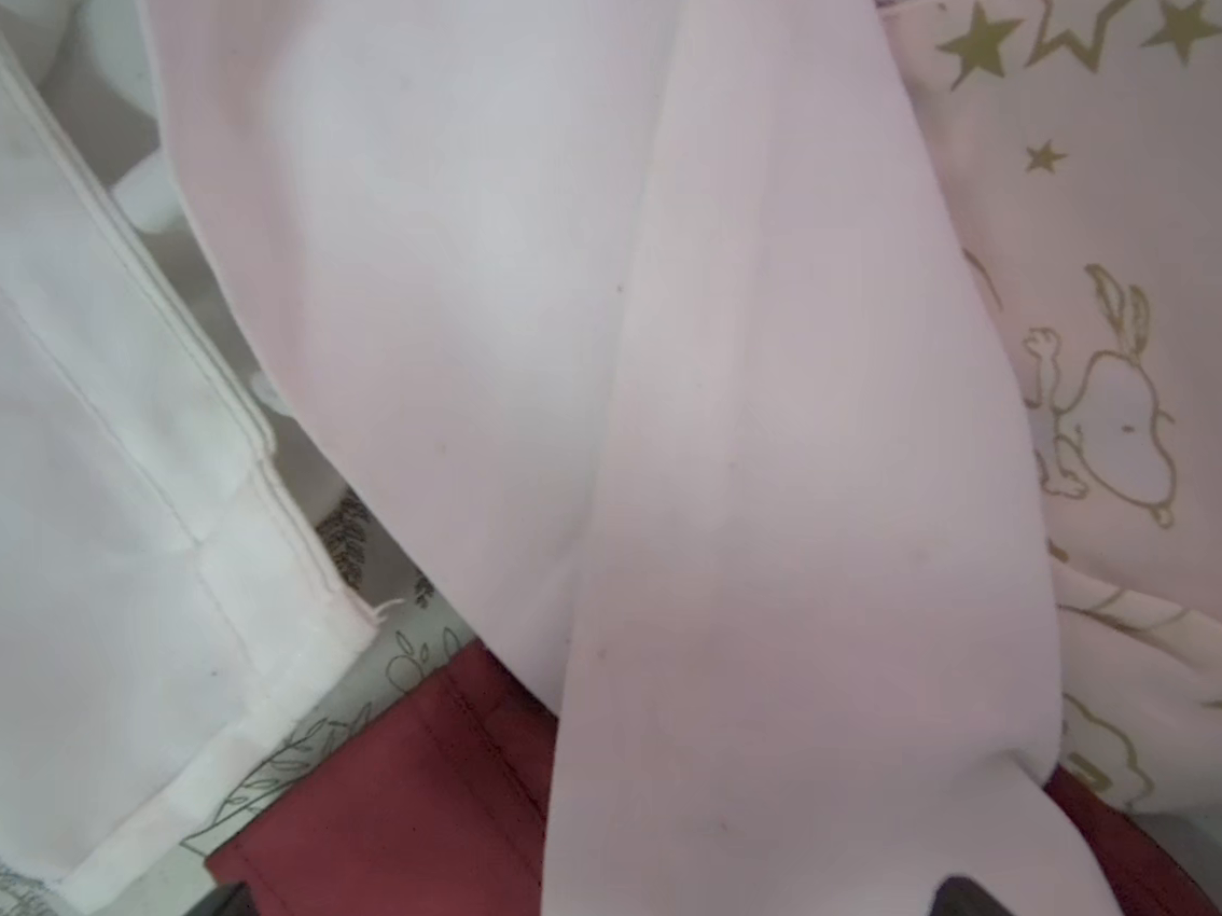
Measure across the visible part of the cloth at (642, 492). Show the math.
Physical span ≈ 11.3 cm
Opposite edges: (425, 570), (1005, 362)
Apparent span = sqrt((1005 - 425)^2 + (570 - 362)^2) = 616 px
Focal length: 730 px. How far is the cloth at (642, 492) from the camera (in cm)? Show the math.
Distance from the camera = focal length * physical span / apparent span = 730 * 11.3 / 616 = 13.4 cm
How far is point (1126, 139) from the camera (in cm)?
14.8
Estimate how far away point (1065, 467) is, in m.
0.14
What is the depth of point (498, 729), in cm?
14.6
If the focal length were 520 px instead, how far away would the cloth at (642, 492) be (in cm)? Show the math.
Distance from the camera = focal length * physical span / apparent span = 520 * 11.3 / 616 = 9.5 cm
